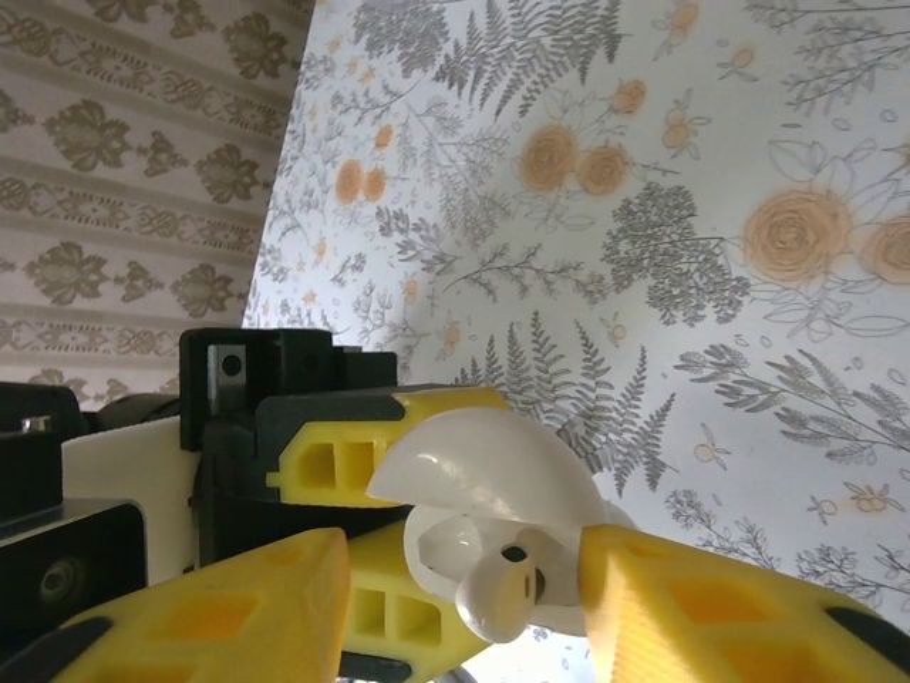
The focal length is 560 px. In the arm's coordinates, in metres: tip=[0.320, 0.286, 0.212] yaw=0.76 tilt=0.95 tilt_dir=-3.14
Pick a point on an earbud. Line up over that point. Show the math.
Earbud: at (498, 594)
Spot straight below the gripper: (494, 546)
Gap right in the picture ~ 0.004 m
Gap up in the picture ~ -0.006 m
Picture right, in the arm's axes = (cos(yaw), sin(yaw)) = (cos(0.76), sin(0.76)) = (0.725, 0.689)
Picture up, in the arm's axes = (-sin(yaw), cos(yaw)) = (-0.689, 0.725)
Move = gap right * picture right + gap up * picture up = 0.004 * (0.725, 0.689) + (-0.006) * (-0.689, 0.725) = (0.007, -0.002) m
New position = tip + move = (0.320, 0.286) + (0.007, -0.002) = (0.327, 0.284) m
Distance to move = sqrt(0.007**2 + (-0.002)**2) = 0.007 m
Already lined up (within 0.02 m)? 0.007 < 0.02, so yes
